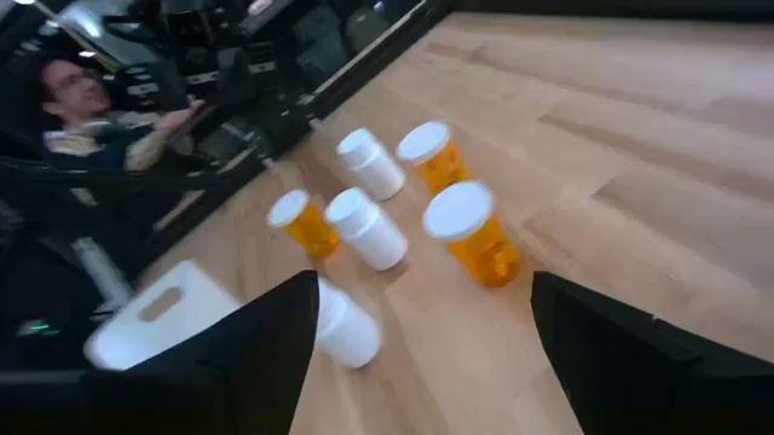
1. how far r the fingers from the white bottle @ (358,218)
(in cm) No need to be exact. Digits only.
21
2. For alignment with the white cap @ (457,212), what lateral step should the arm take? (in cm) No need to be exact. Digits only. Use signs: + is left.
-3
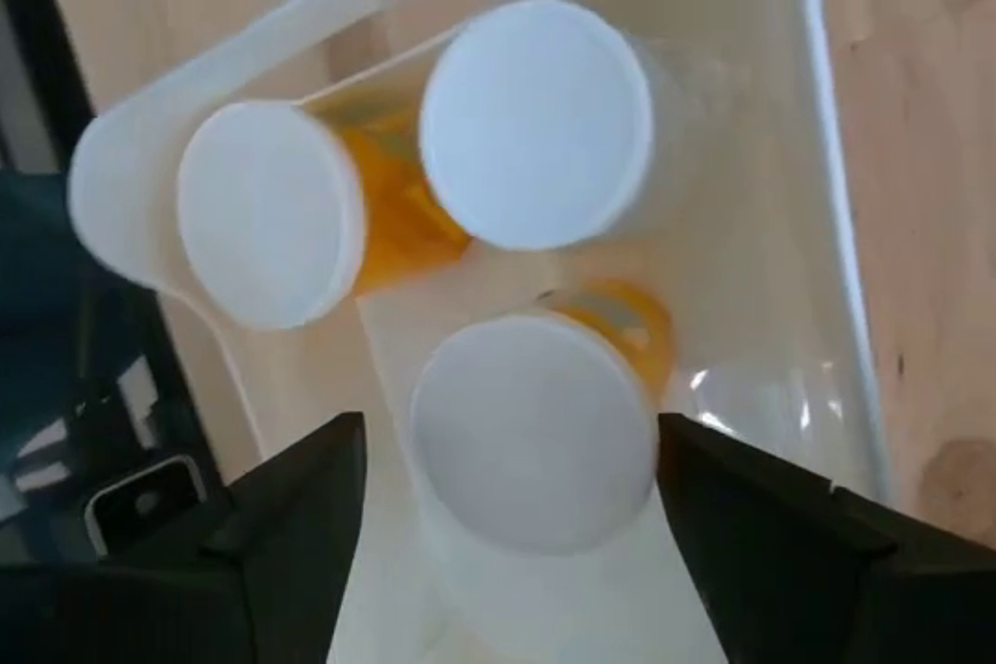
3. how far r the fingers from the white cap @ (270,187)
(in cm) No need to be exact. Digits only.
7
